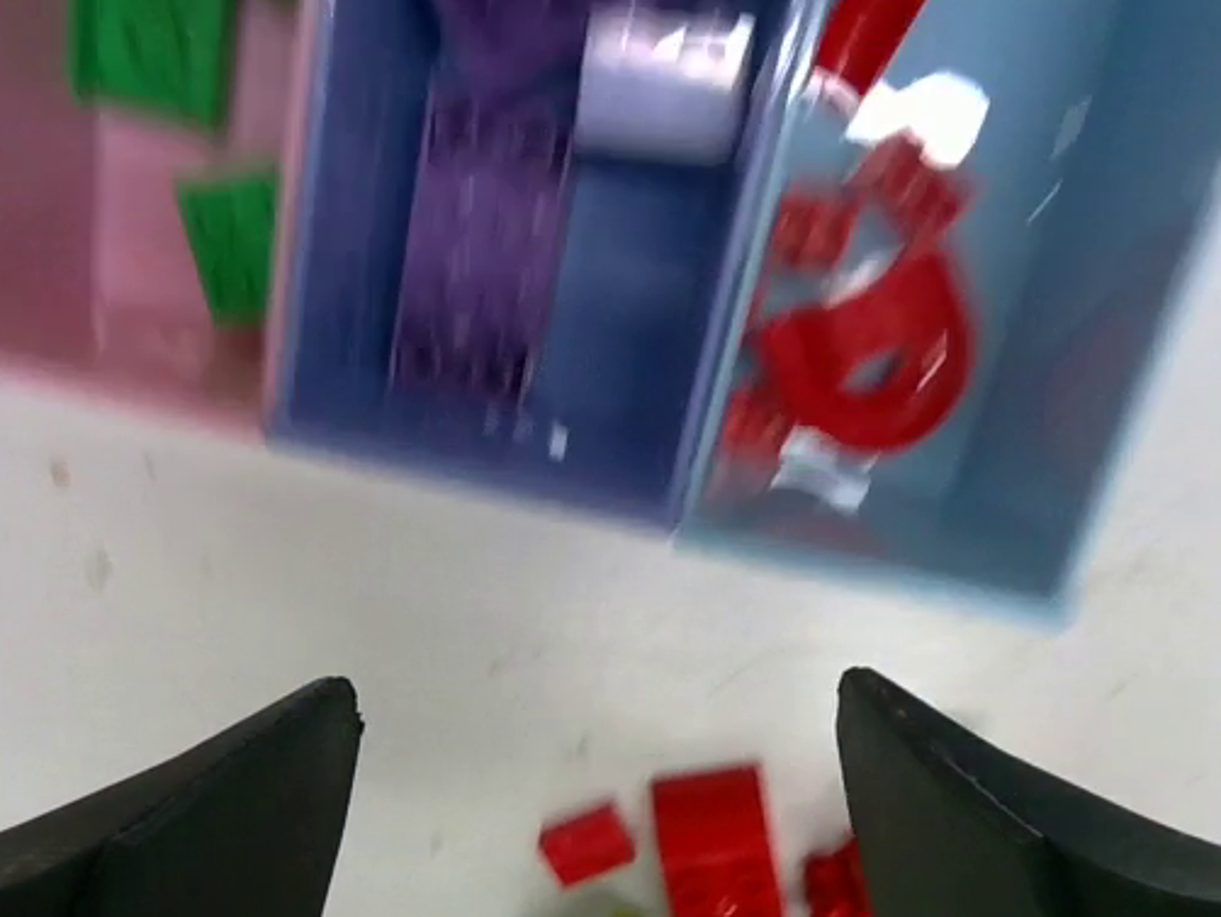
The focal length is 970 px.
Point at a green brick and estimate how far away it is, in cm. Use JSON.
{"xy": [152, 40], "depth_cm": 19.9}
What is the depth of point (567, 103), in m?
0.197
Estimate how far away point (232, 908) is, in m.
0.102
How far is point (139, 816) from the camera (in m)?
0.090
